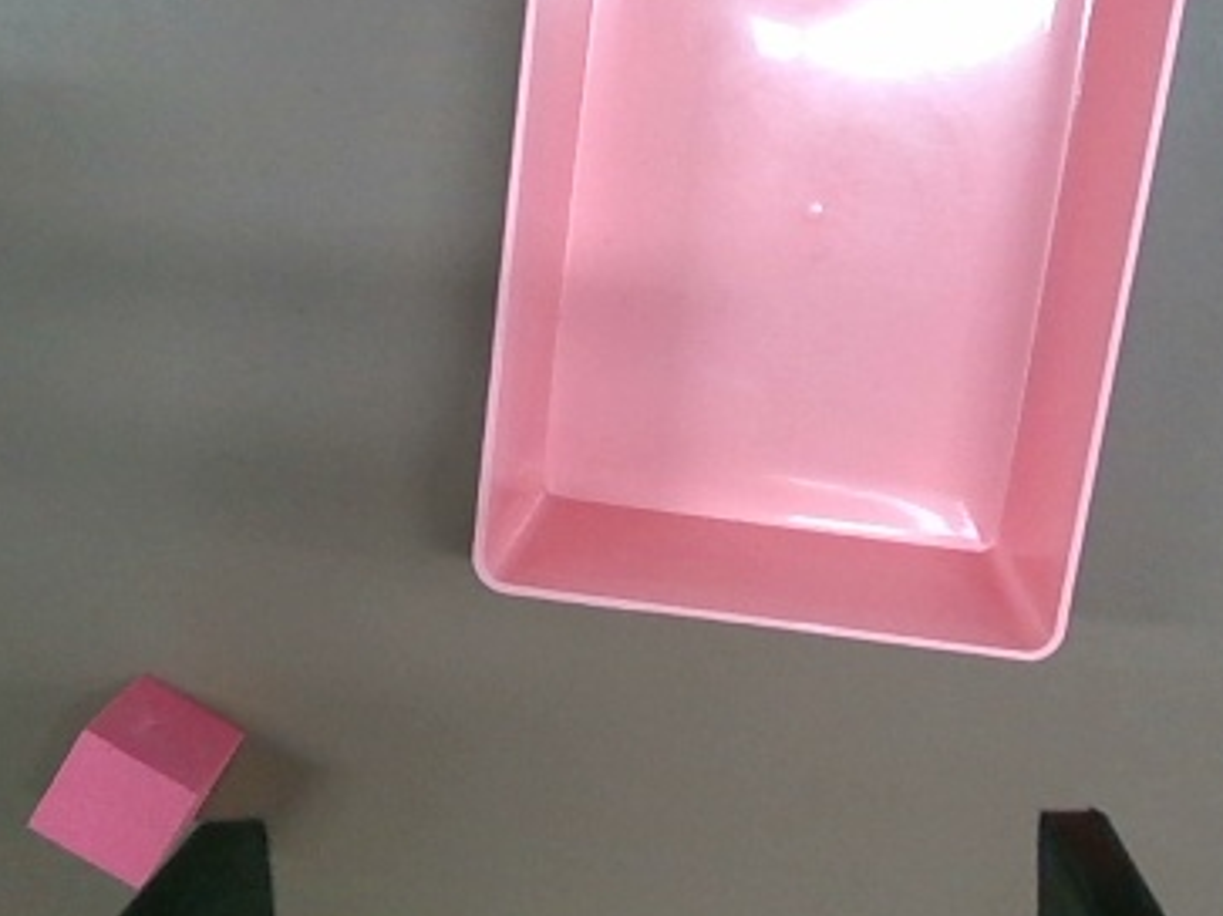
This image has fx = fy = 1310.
Q: left or right: which way does the pink tray @ [850, 42] go to reach the pink cube @ [146, 759]?
A: left
Q: Toward the pink cube @ [146, 759] in the image: is the pink tray @ [850, 42] moved up or down?
A: down
Q: Does the pink cube @ [146, 759] measure wider than 10cm? Return a boolean.
A: false
